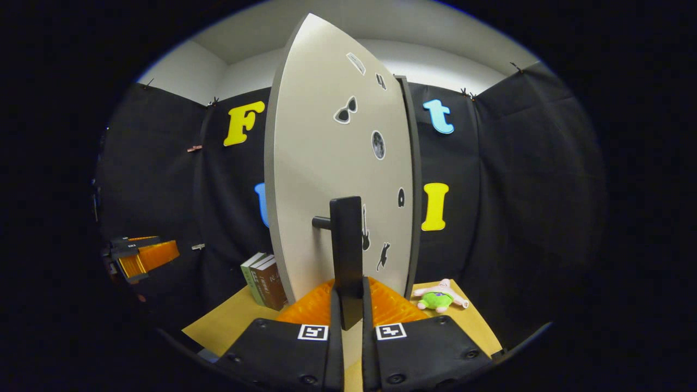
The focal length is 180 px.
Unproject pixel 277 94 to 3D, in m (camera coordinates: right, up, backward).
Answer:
(-0.055, 0.091, -0.102)

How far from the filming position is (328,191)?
147mm

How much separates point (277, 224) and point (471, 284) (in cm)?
121.0

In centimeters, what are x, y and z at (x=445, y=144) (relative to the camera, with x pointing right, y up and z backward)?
(47.8, 31.8, -73.6)

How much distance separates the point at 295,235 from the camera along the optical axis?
0.12 meters

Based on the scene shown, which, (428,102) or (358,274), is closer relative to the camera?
(358,274)

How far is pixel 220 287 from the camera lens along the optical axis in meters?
0.67

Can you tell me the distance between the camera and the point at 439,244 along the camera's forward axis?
2.574ft

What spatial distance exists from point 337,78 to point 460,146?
0.84 m

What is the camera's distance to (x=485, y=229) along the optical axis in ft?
2.42

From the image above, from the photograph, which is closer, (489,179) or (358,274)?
(358,274)

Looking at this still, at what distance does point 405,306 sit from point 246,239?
0.84 m

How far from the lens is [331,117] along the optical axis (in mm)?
149

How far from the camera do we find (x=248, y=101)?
663mm

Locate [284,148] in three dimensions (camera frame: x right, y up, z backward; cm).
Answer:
(-4.5, 4.1, -11.1)

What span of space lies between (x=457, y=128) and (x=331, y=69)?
864 millimetres

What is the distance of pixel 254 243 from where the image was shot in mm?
730

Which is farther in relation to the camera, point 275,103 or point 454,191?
point 454,191

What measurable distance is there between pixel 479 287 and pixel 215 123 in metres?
1.87

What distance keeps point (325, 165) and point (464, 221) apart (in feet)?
2.95

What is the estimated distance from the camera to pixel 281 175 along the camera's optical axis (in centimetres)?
11.0
